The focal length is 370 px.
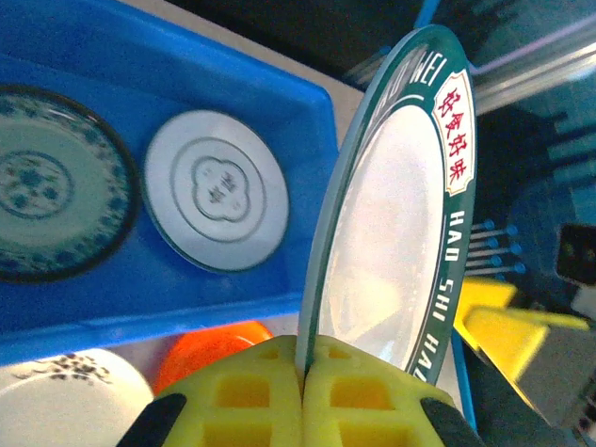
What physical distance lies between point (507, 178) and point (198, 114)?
61.7 centimetres

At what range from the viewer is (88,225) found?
0.980ft

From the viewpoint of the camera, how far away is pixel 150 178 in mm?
330

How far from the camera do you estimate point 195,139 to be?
1.248ft

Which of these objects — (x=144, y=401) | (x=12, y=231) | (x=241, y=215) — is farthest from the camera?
(x=241, y=215)

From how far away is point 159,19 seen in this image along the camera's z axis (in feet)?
0.930

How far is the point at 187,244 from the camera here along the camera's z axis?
1.138ft

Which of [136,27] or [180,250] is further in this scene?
[180,250]

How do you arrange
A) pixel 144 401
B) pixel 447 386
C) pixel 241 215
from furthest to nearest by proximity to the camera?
pixel 447 386
pixel 241 215
pixel 144 401

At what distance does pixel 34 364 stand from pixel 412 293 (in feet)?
0.872

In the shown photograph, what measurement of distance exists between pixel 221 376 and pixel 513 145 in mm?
798

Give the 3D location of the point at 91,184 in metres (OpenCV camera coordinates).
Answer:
(-0.174, -0.033, 0.307)

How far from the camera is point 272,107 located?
0.423 meters

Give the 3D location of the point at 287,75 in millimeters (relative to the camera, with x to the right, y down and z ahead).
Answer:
(-11, -153, 377)

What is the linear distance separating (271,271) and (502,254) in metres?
0.521

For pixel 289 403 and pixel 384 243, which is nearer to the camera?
pixel 289 403

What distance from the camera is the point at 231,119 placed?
0.411m

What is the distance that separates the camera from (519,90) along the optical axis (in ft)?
2.255

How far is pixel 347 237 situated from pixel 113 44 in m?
0.271

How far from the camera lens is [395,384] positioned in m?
0.067

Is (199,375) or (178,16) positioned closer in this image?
(199,375)

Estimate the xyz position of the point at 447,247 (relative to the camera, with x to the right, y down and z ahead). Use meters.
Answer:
(0.078, 0.013, 0.192)

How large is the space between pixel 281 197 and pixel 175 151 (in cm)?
13.4
